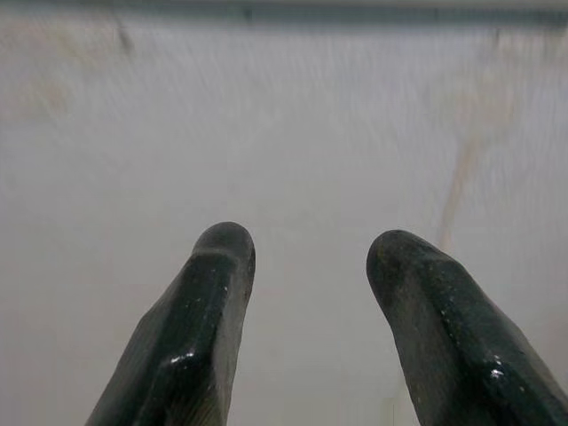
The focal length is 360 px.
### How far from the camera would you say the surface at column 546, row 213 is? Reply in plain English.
The depth of the surface at column 546, row 213 is 22.8 cm.

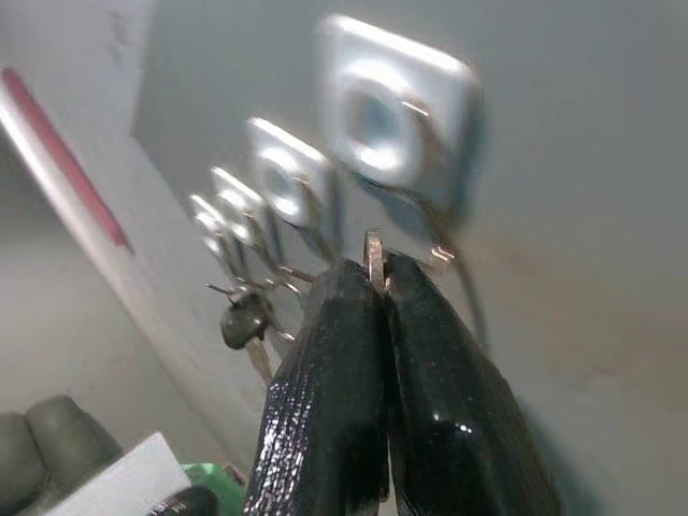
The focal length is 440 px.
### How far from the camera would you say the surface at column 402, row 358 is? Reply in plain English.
The depth of the surface at column 402, row 358 is 6.8 cm.

